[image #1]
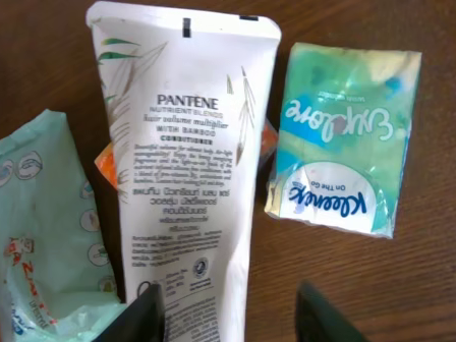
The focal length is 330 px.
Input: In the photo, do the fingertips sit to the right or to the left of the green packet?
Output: right
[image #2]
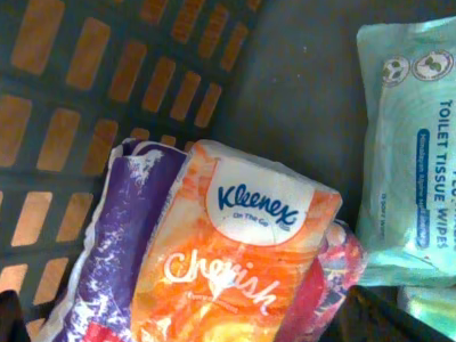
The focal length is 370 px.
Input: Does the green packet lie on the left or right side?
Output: right
